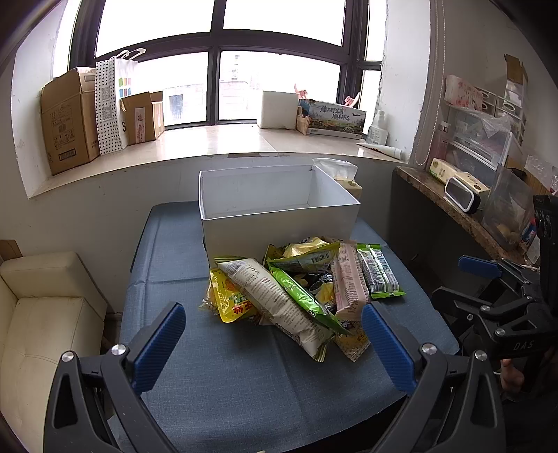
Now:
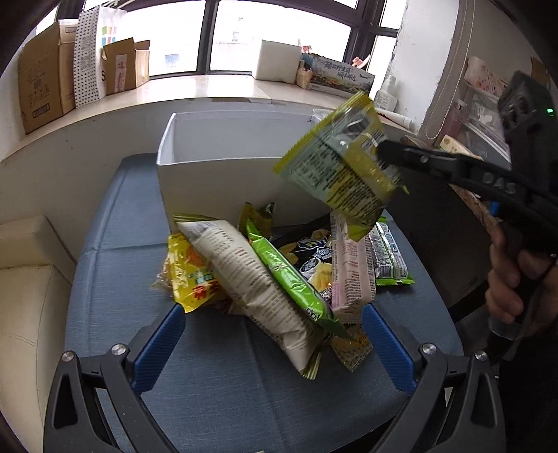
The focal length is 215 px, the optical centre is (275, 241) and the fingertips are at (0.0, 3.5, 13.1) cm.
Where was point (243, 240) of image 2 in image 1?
[266, 271]
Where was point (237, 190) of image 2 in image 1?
[262, 236]
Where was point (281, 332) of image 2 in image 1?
[297, 331]
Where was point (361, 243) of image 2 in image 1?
[353, 262]
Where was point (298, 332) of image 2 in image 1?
[309, 330]
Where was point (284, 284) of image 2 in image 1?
[296, 298]
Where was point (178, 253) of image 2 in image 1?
[219, 283]
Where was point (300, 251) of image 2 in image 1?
[309, 277]
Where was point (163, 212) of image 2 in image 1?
[204, 254]
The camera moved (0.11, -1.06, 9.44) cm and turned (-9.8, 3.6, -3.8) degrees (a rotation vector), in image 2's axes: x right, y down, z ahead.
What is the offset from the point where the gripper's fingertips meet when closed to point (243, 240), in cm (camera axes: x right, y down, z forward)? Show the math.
Match in image 1: (266, 271)
Lens distortion: small
With the camera's turn undone = (266, 271) rotated by (9.8, -3.6, 3.8) degrees = (252, 233)
Disparity in x = 252 − 243 = 9 px, too small to triangulate
Estimated depth ≈ 21.0 cm
Right of the camera = (x − centre x) × depth / focal length = (243 − 275) × 21.0 / 215 = -3.1 cm
Down from the camera = (y − centre y) × depth / focal length = (240 − 241) × 21.0 / 215 = -0.1 cm
Offset = (right, down, depth) − fingertips = (-3.1, -0.1, 21.0) − (0.0, 3.5, 13.1) = (-3.1, -3.6, 7.9) cm
If I closed now, would that point be between the fingertips? no
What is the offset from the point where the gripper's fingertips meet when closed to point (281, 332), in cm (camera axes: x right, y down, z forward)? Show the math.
Match in image 1: (297, 331)
Lens distortion: small
With the camera's turn undone = (297, 331) rotated by (9.8, -3.6, 3.8) degrees = (278, 291)
Disparity in y = 291 − 332 = -41 px
Pixels from centre = 291 − 241 = 50 px
Depth = (focal length × move down − pixels from centre × move ahead) / disparity = (215 × (-1.06) − 50 × 9.44) / (-41) = (-227.9 − 472) / (-41) = -699.9 / (-41) = 17.1 cm
Right of the camera ≈ 0.5 cm
Down from the camera ≈ 7.7 cm
Offset = (right, down, depth) − fingertips = (0.5, 7.7, 17.1) − (0.0, 3.5, 13.1) = (0.5, 4.2, 4.0) cm
If I closed now, would that point be between the fingertips? no
